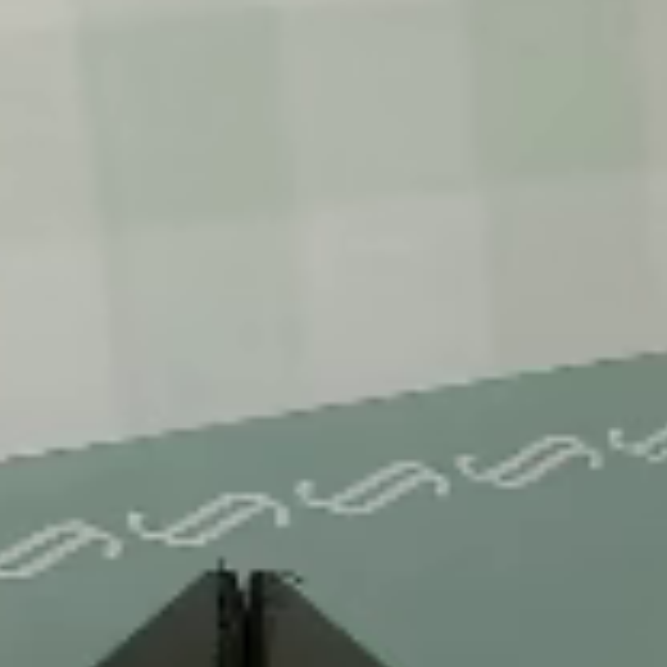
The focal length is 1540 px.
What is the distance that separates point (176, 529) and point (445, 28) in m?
0.113

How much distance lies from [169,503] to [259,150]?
0.071 m

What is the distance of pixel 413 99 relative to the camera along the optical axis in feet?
1.019

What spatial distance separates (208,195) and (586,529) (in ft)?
0.361

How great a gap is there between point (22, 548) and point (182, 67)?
0.097 meters

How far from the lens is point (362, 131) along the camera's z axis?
307mm

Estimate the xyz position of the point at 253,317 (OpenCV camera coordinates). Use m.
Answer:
(-0.016, -0.003, 0.303)

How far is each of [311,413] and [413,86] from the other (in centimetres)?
6.8

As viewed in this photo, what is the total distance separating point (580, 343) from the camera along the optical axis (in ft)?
1.077

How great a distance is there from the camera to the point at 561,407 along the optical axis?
0.328 meters

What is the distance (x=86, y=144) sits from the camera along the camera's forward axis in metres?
0.289

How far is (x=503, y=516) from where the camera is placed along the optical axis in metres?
0.326

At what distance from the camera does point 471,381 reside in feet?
1.052

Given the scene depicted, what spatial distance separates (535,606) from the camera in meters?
0.330

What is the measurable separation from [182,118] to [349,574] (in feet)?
0.322

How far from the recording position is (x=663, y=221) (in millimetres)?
332

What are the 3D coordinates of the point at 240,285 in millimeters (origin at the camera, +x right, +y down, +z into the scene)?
(-18, -9, 302)

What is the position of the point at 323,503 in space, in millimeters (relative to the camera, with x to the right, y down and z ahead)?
(-2, 35, 312)
